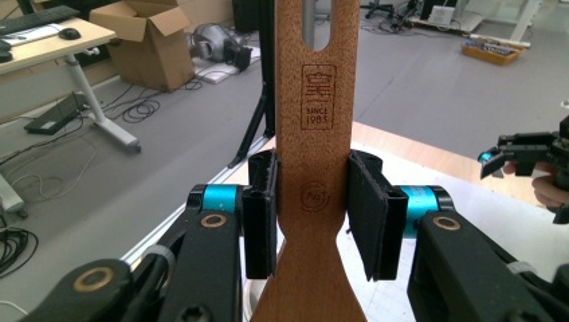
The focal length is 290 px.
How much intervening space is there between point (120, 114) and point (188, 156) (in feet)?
2.342

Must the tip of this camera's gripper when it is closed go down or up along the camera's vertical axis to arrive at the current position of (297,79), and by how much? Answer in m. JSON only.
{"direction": "up", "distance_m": 0.032}

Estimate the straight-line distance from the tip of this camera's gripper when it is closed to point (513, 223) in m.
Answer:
0.540

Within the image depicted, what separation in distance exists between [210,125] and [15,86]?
3.120 ft

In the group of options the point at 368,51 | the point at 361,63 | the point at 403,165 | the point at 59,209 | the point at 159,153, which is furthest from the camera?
the point at 368,51

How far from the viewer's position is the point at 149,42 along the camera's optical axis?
6.188 ft

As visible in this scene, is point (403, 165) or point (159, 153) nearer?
point (403, 165)

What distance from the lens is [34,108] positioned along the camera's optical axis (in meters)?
1.975

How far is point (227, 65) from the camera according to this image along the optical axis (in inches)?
94.25

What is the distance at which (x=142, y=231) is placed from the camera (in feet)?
4.032

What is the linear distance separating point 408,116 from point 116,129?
1.798 metres

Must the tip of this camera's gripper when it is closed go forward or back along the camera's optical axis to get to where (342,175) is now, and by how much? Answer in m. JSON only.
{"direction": "back", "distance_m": 0.019}

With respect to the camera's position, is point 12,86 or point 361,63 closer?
point 12,86

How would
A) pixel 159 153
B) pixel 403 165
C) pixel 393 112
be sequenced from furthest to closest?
pixel 393 112 > pixel 159 153 > pixel 403 165

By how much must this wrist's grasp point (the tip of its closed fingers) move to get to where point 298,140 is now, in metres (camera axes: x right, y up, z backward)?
(-0.005, 0.014, 0.025)

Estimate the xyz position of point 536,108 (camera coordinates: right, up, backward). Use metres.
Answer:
(1.676, 0.354, -1.926)

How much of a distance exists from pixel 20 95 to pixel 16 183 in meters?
0.440

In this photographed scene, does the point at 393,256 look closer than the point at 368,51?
Yes

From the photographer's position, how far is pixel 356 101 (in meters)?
2.032

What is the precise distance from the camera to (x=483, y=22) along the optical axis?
3317 millimetres

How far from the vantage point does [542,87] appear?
2.132 m

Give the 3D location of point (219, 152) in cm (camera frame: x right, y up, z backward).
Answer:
(-36.2, 4.8, -161.8)

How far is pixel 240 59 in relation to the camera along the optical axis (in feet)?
7.560

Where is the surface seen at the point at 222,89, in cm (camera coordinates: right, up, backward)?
(-46.5, 53.3, -216.3)

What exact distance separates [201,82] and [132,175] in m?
1.030

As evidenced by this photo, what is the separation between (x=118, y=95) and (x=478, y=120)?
2468mm

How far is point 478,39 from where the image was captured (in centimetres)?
265.9
